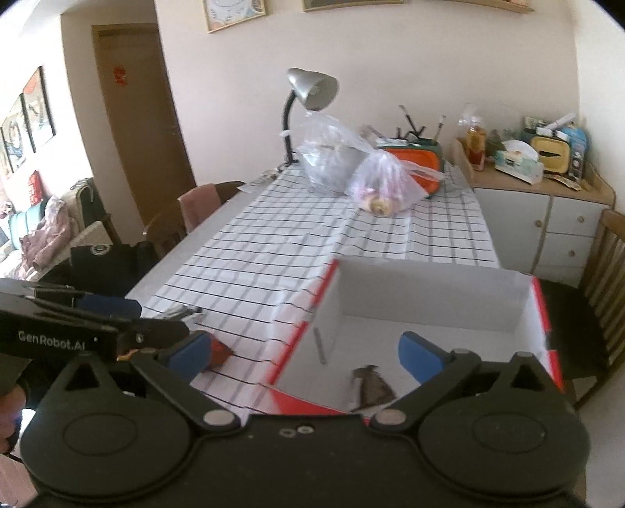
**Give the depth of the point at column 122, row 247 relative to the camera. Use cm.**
roughly 87.0 cm

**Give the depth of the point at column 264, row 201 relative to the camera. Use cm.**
roughly 90.1 cm

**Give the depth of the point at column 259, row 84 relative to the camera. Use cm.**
roughly 105.3 cm

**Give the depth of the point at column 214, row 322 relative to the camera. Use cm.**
roughly 48.3 cm

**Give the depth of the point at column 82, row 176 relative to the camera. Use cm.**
roughly 168.5 cm

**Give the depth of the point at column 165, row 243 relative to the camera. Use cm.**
roughly 95.5 cm

